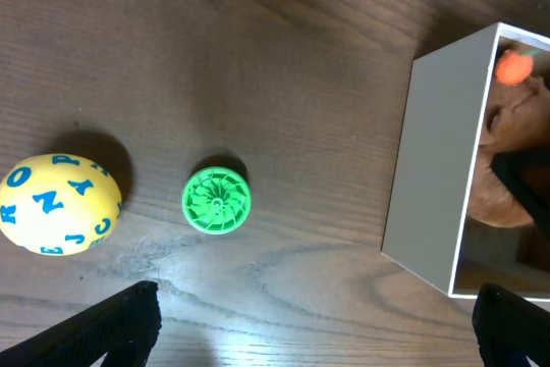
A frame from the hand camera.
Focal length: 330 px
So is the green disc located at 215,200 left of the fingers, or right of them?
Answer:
left
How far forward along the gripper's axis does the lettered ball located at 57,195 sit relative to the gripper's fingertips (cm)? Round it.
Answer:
10 cm
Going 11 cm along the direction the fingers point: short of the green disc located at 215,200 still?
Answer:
yes
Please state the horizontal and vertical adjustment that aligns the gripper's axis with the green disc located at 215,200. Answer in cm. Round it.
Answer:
left by 7 cm and down by 5 cm
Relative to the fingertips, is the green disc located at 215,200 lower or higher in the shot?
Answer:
higher
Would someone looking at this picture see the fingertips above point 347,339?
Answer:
yes
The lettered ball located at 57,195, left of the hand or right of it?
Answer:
left
